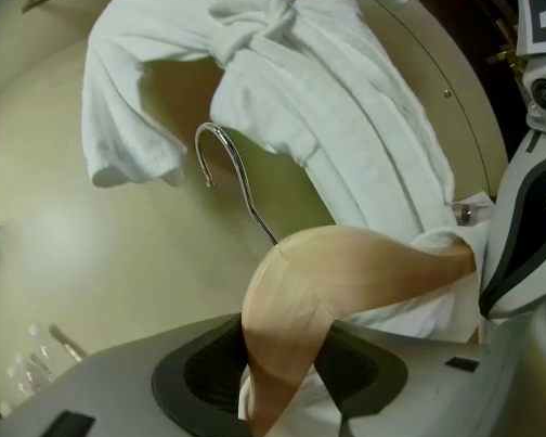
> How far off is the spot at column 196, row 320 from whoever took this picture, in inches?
11 in
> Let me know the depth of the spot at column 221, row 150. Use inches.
16 in
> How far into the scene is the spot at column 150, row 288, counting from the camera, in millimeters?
264 mm
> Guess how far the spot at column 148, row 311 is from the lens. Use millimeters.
251 mm
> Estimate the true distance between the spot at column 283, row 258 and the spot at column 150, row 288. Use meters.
0.33 m
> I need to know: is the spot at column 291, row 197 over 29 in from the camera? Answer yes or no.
no
